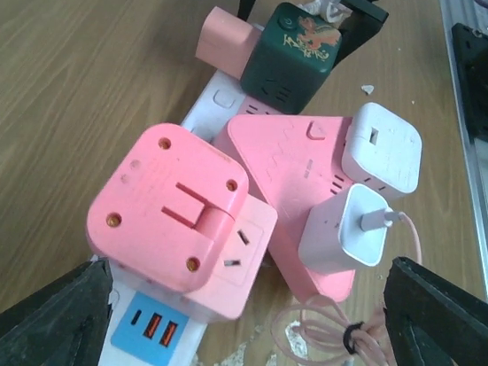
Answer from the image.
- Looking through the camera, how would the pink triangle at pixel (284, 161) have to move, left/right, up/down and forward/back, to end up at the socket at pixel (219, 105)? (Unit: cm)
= 4.7 left; 4.4 up; 3.8 forward
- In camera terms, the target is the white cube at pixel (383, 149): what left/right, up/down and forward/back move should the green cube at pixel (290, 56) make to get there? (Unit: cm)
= 6.8 right; 6.5 down; 0.8 forward
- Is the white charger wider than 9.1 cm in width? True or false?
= False
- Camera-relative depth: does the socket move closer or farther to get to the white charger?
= closer
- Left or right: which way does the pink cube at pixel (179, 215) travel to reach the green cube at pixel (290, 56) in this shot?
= right
